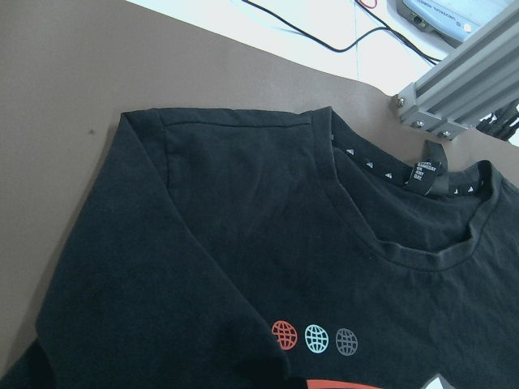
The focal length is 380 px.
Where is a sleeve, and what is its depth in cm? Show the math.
Location: (141, 312)
Edge pixels: (63, 252), (281, 352)
Apparent size = sqrt((281 - 63)**2 + (352 - 252)**2) = 240 px
Actual size ~ 13.8 cm
Depth = focal length * actual size / apparent size = 380 * 13.8 / 240 = 21.9 cm
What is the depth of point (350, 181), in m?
0.302
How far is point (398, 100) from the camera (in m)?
0.349
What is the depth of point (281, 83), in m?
0.313
